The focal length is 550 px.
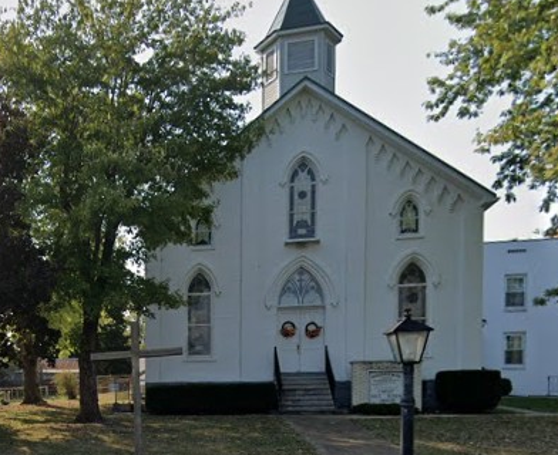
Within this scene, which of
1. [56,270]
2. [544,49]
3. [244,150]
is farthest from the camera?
[244,150]

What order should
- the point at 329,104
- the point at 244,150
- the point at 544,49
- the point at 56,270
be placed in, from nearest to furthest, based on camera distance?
the point at 544,49 < the point at 56,270 < the point at 244,150 < the point at 329,104

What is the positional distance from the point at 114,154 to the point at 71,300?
402 cm

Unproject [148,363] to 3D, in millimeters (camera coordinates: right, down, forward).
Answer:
(-4384, 4692, 19194)

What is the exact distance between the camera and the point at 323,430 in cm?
1304

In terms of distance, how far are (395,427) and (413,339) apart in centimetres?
1022

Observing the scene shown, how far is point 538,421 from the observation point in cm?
1409

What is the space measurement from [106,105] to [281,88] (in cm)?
1023

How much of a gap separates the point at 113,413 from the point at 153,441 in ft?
21.7

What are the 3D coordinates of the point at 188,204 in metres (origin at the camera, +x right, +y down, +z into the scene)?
(-2.10, -0.51, 13.75)

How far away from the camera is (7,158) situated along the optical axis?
46.9ft

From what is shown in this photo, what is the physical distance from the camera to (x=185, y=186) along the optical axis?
1401 cm

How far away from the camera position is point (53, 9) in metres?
14.3

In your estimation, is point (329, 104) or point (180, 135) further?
point (329, 104)

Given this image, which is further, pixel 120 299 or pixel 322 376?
pixel 322 376

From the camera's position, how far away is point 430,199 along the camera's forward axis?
1808 centimetres

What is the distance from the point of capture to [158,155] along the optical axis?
13454 millimetres

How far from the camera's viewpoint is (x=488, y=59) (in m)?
11.3

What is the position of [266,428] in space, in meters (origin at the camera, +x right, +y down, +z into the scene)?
(-0.30, 5.05, 13.49)

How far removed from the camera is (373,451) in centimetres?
1002

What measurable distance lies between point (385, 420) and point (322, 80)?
44.1 feet

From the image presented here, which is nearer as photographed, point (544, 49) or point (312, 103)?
point (544, 49)

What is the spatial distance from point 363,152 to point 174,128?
22.4 feet
